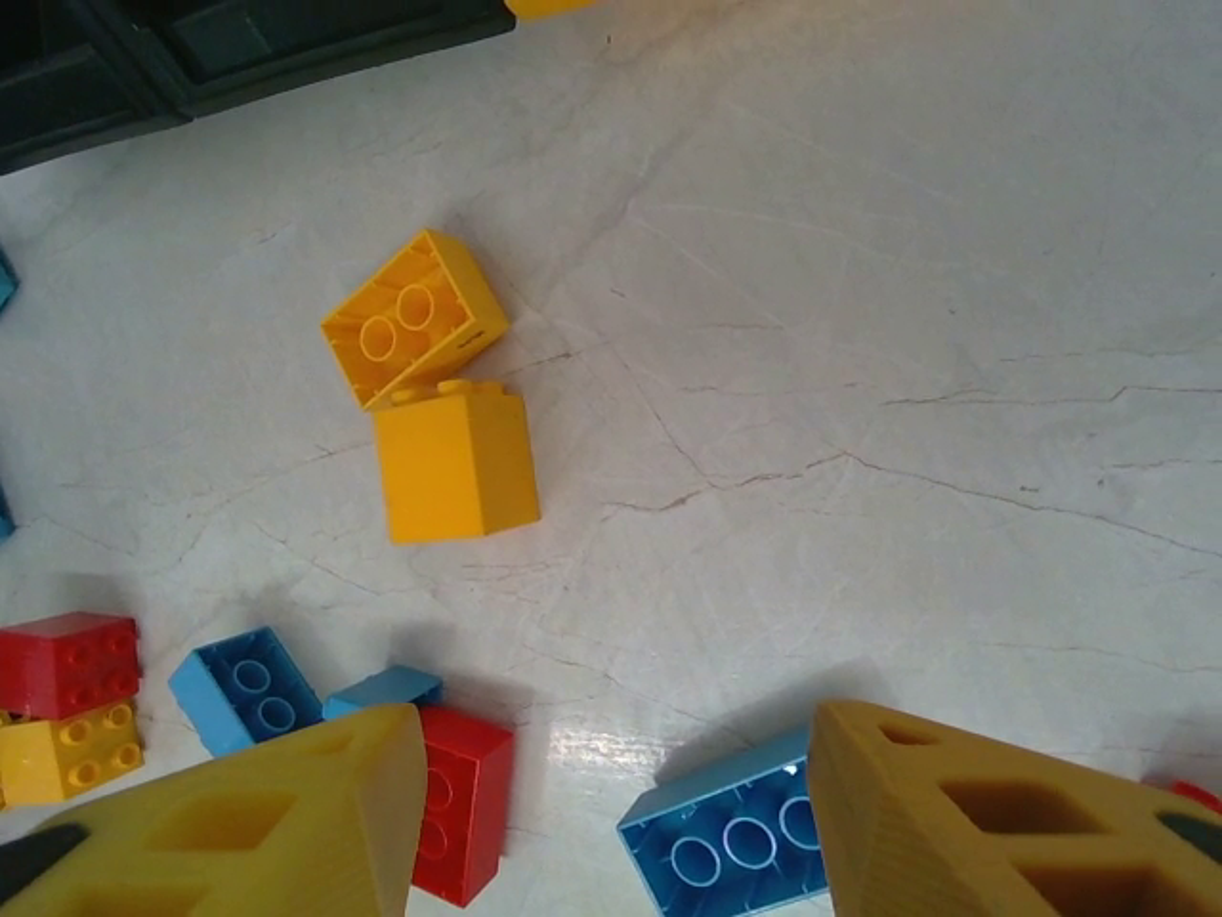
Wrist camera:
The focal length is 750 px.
If this photo were printed across a two-page spread, which page would the yellow lego at (417, 323) be on, left or right?

left

Hooking the yellow lego at (417, 323) and towing it rightward across the picture would take it which way, away from the centre or toward the centre?

toward the centre

